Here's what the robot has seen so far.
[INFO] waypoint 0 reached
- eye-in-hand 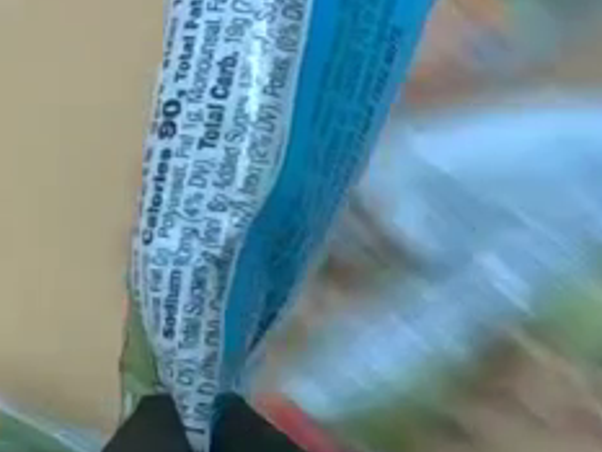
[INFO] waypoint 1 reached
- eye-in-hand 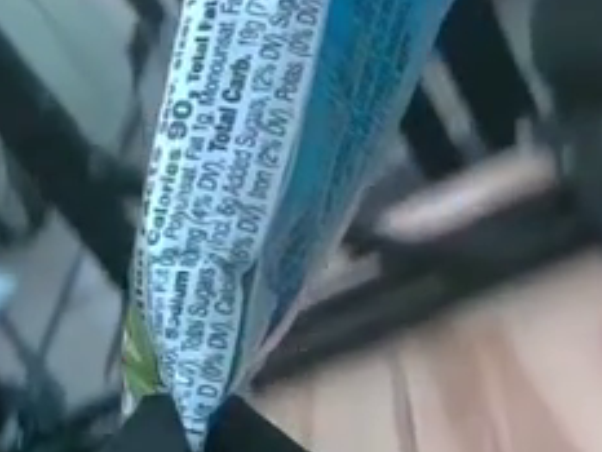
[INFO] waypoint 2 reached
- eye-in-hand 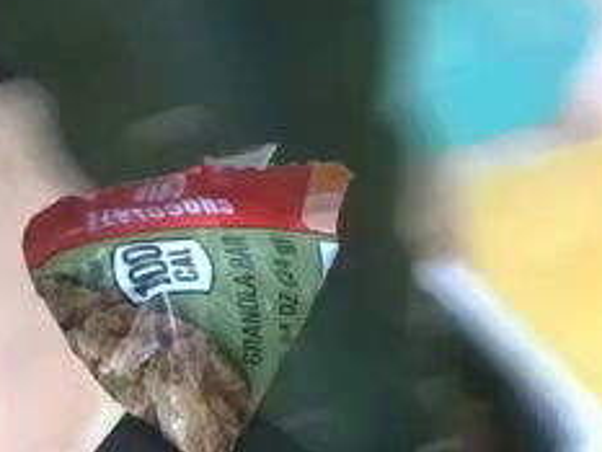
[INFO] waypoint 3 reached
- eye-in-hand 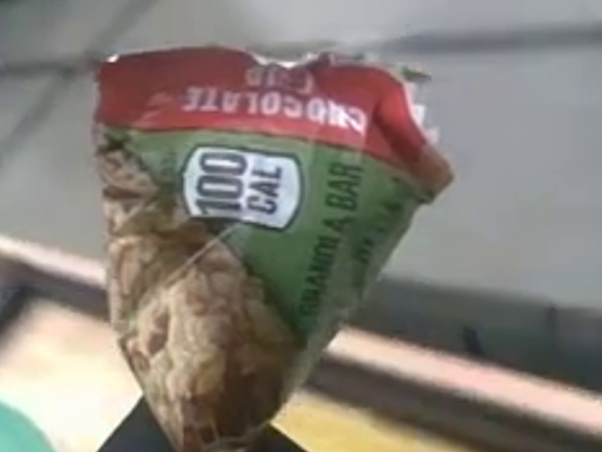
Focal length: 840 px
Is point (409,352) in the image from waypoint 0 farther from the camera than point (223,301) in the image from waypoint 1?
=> yes
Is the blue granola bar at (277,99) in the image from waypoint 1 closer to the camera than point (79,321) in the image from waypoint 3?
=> yes
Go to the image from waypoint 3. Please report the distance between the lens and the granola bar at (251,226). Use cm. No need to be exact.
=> 9
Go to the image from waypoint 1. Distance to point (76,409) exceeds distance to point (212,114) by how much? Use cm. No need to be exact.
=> 68
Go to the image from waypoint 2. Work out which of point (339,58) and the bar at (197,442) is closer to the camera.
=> bar at (197,442)
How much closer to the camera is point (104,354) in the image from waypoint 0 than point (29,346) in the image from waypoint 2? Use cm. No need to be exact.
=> 22
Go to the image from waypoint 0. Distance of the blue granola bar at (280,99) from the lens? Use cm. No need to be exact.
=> 9
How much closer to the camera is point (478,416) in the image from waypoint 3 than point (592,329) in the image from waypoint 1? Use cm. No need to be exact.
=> 16
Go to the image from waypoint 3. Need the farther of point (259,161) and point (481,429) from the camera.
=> point (481,429)
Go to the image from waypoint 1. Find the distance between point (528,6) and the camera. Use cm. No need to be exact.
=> 57
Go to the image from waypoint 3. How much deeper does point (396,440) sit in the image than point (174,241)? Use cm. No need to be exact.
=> 35
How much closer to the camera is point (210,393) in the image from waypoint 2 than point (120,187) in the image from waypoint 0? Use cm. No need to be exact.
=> 13
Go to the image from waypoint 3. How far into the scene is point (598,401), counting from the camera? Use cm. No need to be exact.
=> 41
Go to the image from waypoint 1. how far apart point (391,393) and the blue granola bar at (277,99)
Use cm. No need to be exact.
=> 54
